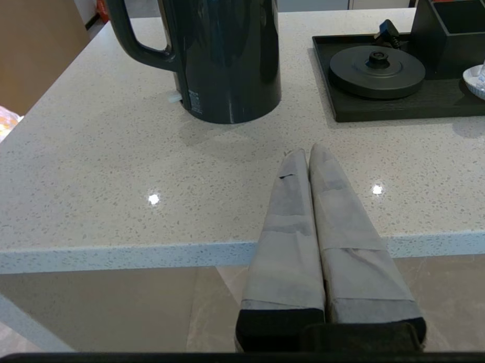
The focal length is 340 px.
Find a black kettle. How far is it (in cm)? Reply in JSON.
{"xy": [218, 54], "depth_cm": 39.0}
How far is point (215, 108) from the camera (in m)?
0.437
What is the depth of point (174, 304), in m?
0.973
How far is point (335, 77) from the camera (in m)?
0.507
